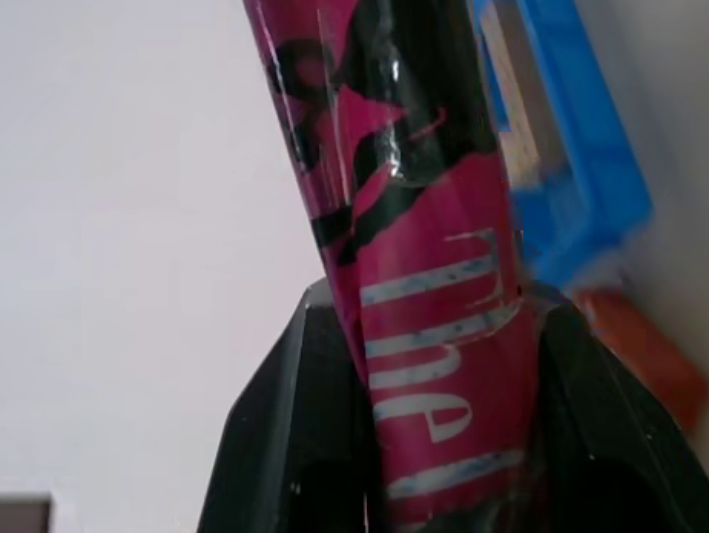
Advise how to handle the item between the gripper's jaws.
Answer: Grip gently to avoid creasing it
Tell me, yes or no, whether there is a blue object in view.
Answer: Yes, there is
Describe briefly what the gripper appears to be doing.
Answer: Holding a glossy printed item
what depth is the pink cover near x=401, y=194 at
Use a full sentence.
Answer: The estimated depth of the pink cover near x=401, y=194 from the camera is 2 inches.
